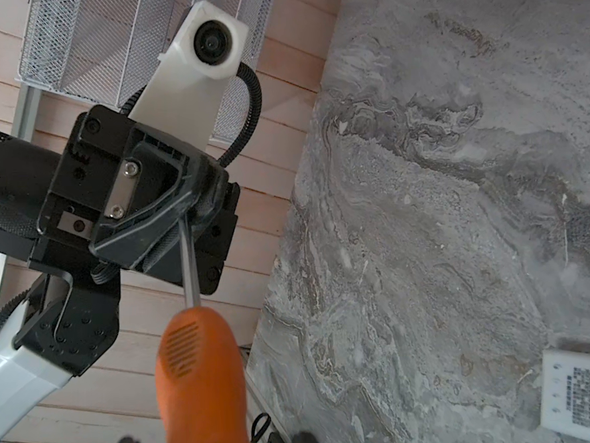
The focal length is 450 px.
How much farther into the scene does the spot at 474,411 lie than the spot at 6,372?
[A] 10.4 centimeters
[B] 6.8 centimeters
[A] 10.4 centimeters
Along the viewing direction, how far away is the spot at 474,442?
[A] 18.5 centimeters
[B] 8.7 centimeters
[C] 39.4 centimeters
[C] 39.4 centimeters
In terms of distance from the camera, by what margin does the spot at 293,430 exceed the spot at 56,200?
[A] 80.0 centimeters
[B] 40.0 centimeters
[B] 40.0 centimeters
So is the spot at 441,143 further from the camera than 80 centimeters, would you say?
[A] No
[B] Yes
[A] No
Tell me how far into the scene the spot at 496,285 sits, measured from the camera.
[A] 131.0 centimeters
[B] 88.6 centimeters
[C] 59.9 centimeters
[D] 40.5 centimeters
[D] 40.5 centimeters
